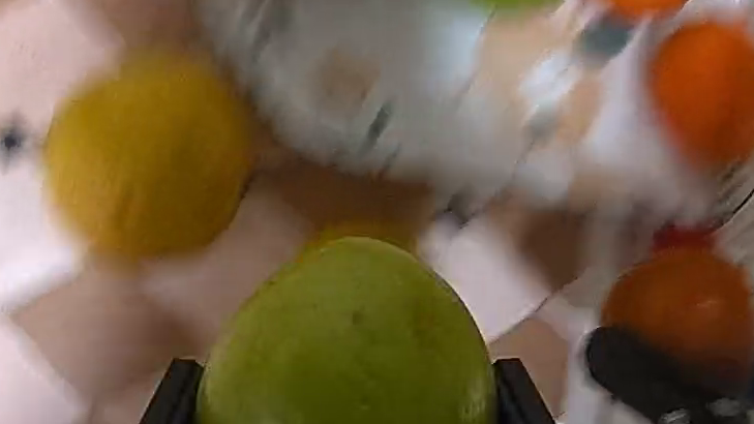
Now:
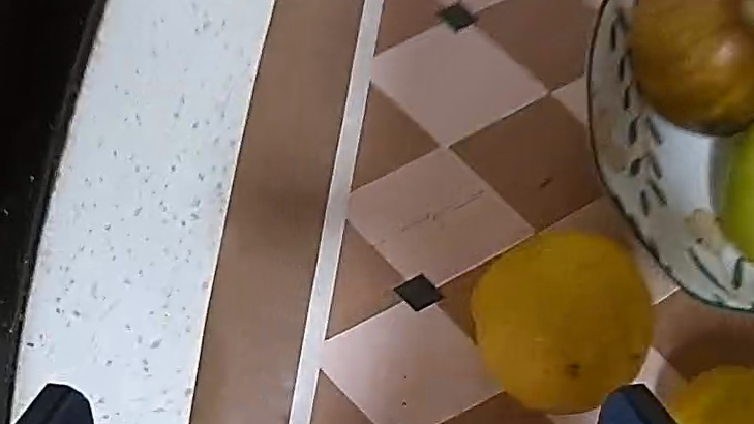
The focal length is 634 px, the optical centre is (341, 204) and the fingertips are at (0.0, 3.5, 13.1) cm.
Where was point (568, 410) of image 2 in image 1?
[159, 261]
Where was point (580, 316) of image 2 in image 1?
[147, 153]
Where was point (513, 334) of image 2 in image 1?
[76, 170]
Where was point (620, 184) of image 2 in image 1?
[235, 15]
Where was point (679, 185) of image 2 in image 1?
[315, 27]
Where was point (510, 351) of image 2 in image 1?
[74, 189]
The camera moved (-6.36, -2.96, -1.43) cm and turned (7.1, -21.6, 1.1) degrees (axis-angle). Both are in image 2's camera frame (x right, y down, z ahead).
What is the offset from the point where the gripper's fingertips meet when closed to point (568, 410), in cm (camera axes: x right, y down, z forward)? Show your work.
Match in image 1: (159, 261)
Lens distortion: too large to triangulate
Depth ≈ 18.9 cm
Right of the camera ≈ 7.4 cm
Down from the camera ≈ 6.7 cm
Offset = (right, down, depth) - fingertips = (7.4, 6.7, 18.9) - (0.0, 3.5, 13.1) = (7.4, 3.2, 5.8) cm
If I closed now, would that point be between the fingertips? no
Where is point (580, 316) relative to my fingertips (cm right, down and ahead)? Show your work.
Match in image 1: (147, 153)
Lens distortion: too large to triangulate
Depth ≈ 18.1 cm
Right of the camera ≈ 7.3 cm
Down from the camera ≈ 3.4 cm
Offset = (right, down, depth) - fingertips = (7.3, 3.4, 18.1) - (0.0, 3.5, 13.1) = (7.3, -0.1, 5.0) cm
If I closed now, would that point be between the fingertips? no
